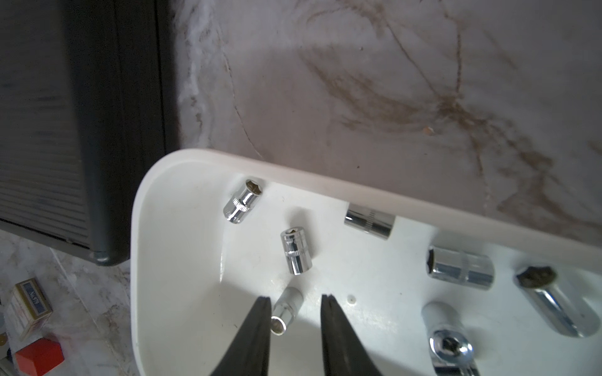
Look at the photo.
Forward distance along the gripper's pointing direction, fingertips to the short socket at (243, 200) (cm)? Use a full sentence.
The remaining forward travel before the fingers are even with the short socket at (243, 200) is 6.5cm.
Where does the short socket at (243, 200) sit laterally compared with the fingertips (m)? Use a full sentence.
Taken left-right from the claw, the short socket at (243, 200) is located 0.038m left.
